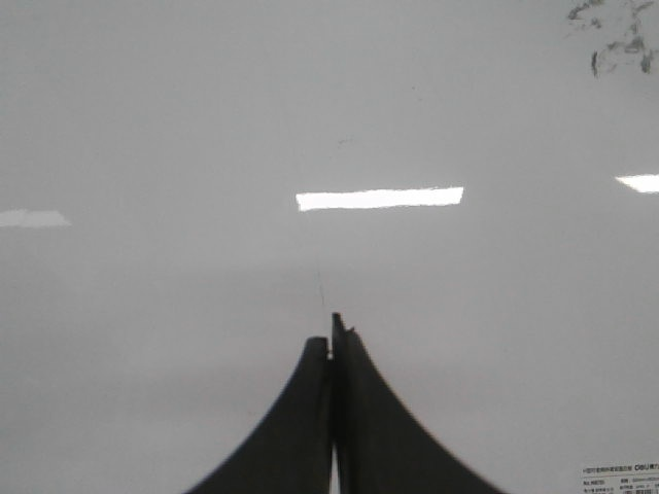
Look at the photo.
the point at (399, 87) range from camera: 318 mm
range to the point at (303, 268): 321 mm
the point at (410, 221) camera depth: 319 mm
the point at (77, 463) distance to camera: 328 mm
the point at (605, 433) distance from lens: 319 mm
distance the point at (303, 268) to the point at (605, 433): 215 mm
